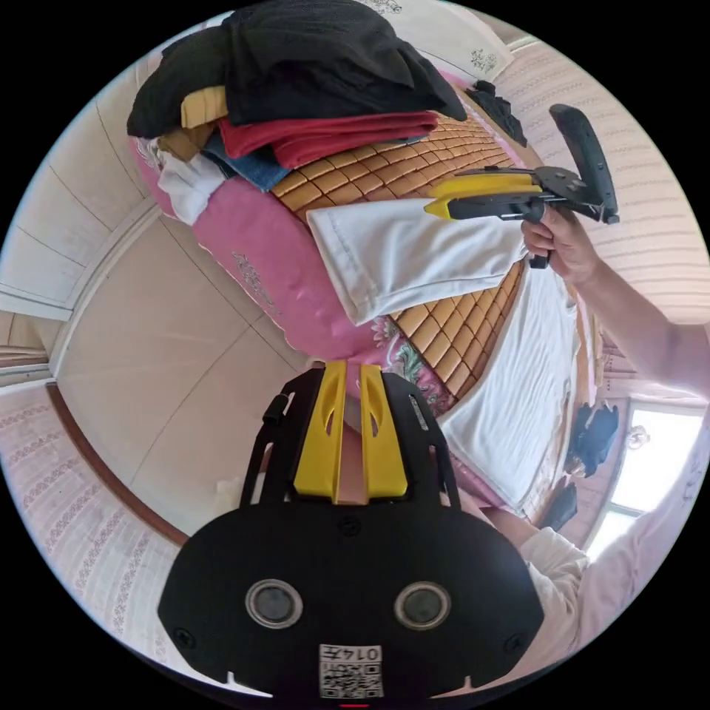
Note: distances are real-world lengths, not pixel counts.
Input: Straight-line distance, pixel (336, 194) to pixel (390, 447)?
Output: 21.7 centimeters.
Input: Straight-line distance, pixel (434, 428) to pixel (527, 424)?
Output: 38.7 centimeters.
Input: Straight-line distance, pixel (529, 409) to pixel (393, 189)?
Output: 42.4 centimeters.
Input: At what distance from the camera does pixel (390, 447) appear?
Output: 7.3 centimeters.
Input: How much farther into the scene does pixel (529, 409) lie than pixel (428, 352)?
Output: 10.6 centimeters.
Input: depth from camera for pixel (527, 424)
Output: 31.2 centimeters.
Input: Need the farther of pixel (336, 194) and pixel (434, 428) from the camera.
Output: Pixel (336, 194).
